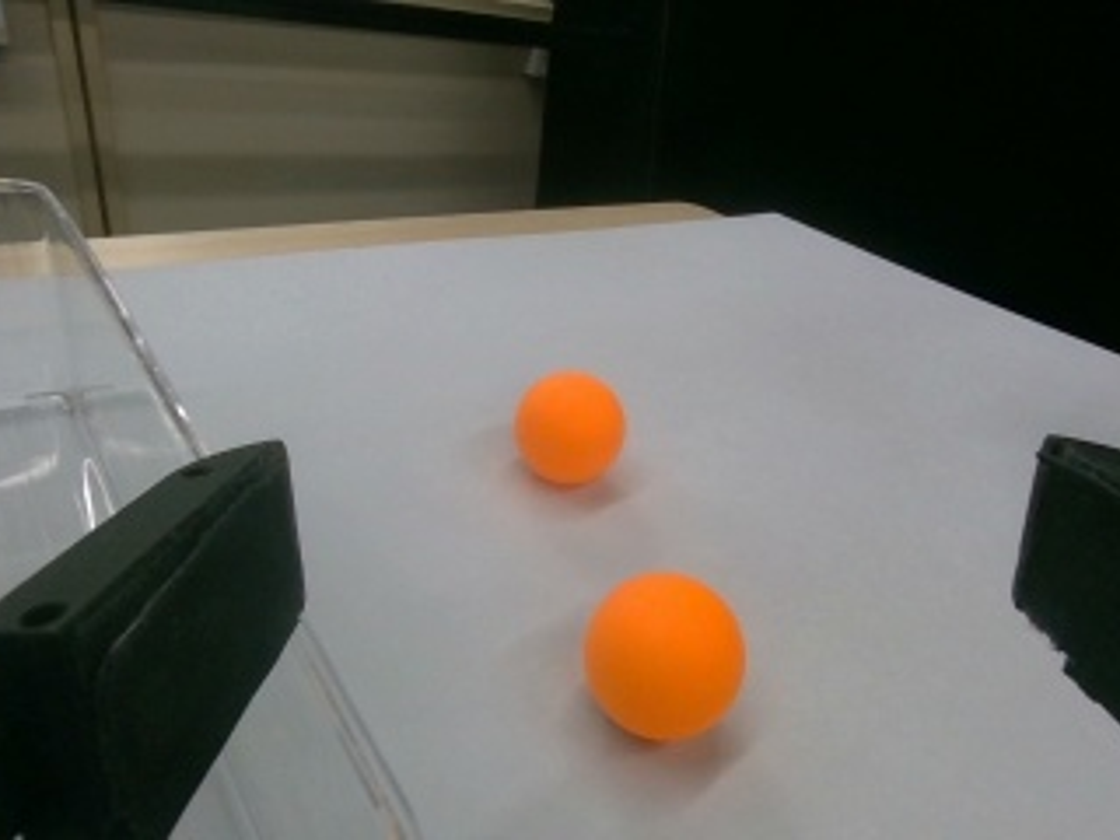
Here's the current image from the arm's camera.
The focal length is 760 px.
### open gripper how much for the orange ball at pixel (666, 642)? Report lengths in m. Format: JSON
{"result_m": 0.038}

